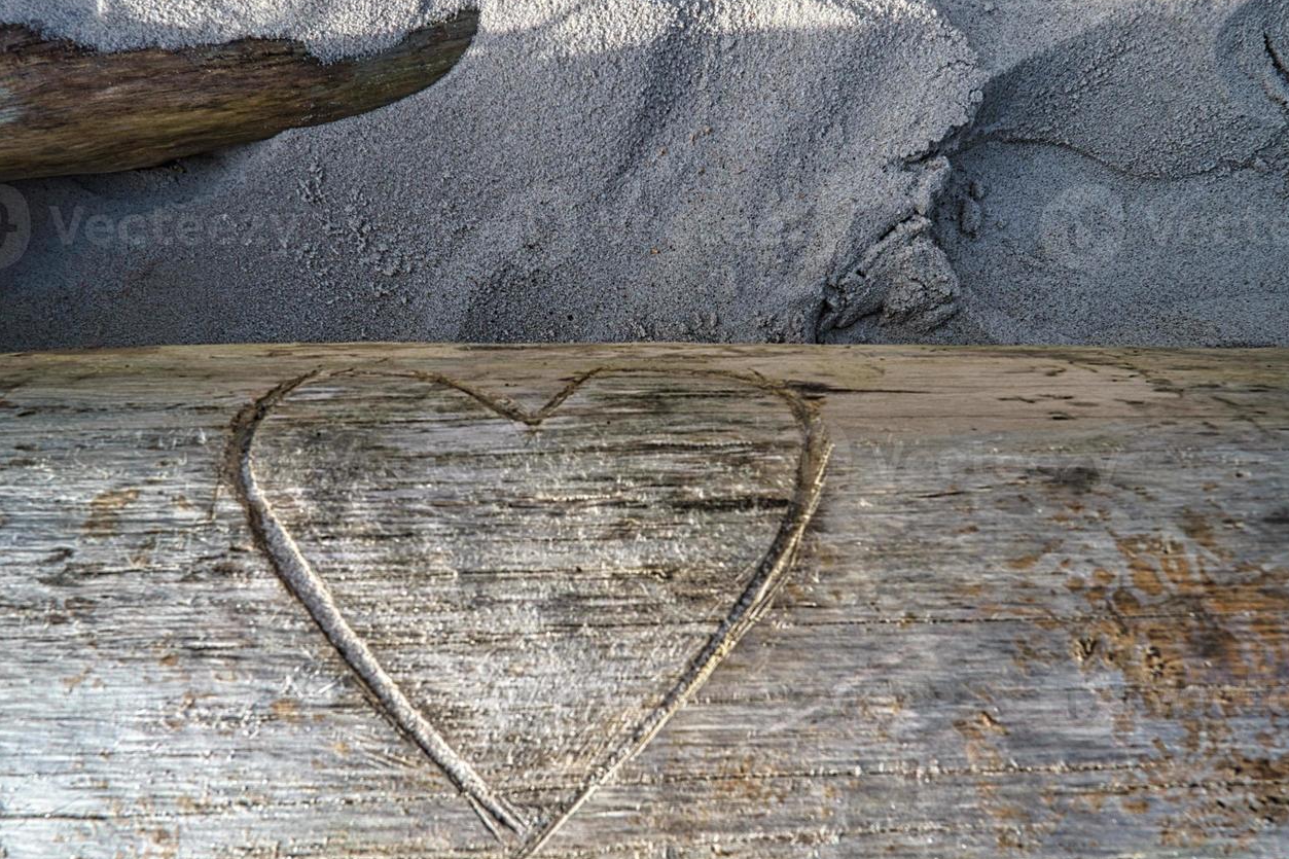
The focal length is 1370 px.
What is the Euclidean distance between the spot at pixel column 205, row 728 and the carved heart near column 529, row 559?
Roughly 12.6 cm in a straight line.
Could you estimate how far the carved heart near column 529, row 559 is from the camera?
The depth is 50.0 cm.
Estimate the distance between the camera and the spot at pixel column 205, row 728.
Somewhere near 46.6 cm.
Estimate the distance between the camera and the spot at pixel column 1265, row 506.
It's 50.9 cm away.
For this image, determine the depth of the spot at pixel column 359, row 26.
That's 74.9 cm.
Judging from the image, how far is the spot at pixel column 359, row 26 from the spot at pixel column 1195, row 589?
My estimate is 51.9 cm.
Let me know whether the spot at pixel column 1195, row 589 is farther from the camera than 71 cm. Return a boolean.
False
